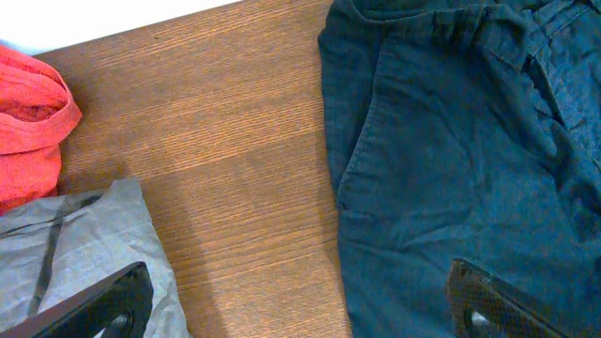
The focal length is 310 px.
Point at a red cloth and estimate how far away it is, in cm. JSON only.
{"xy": [40, 114], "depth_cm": 26.4}
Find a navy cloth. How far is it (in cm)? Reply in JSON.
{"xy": [462, 78], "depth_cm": 28.2}
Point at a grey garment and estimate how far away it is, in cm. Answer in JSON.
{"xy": [73, 236], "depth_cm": 22.5}
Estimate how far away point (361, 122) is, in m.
0.278
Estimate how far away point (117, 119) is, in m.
0.285
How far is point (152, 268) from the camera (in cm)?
24.0
